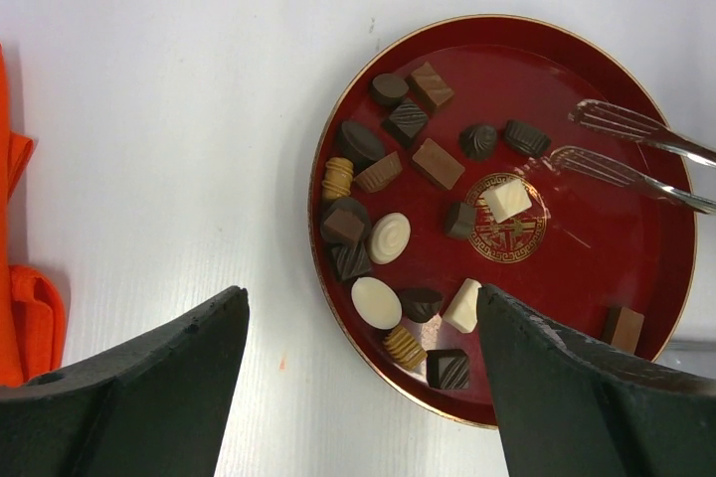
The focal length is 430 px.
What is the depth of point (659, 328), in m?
0.325
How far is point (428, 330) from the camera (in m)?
0.308
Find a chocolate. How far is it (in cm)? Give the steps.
Location: (435, 163)
Edges: (418, 150), (456, 180)
Span in the image = √((456 - 418)² + (180 - 150)²) = 48 px
True span ≈ 3.5 cm
Depth = focal length × true span / span in the image = 430 × 3.5 / 48 = 31.4 cm
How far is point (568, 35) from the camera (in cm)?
32.6
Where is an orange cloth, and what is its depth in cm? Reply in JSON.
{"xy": [1, 348], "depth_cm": 25.1}
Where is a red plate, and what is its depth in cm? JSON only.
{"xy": [593, 252], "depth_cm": 34.1}
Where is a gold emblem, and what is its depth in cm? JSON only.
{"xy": [504, 240], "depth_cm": 32.8}
